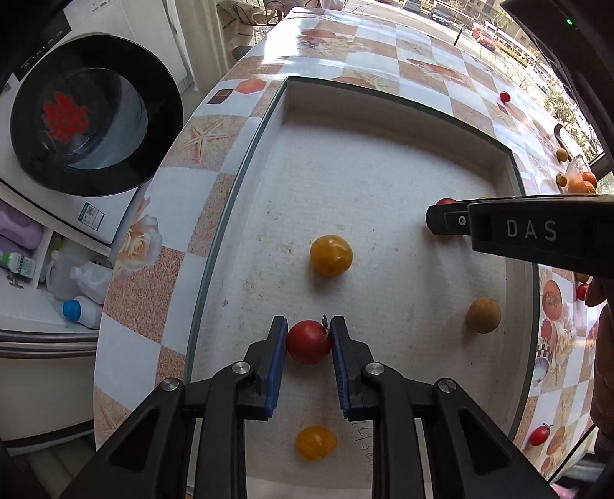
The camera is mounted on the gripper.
### From the small yellow tomato at (316, 442), how far is the tray at (350, 162)?
[A] 26.1 cm [B] 17.6 cm
B

### Does the red cherry tomato at (307, 342) measure less than 5 cm from side to side?
[A] No [B] Yes
B

### What's the depth to the small yellow tomato at (316, 442)?
[A] 9.5 cm [B] 4.8 cm [C] 18.7 cm [D] 2.4 cm
A

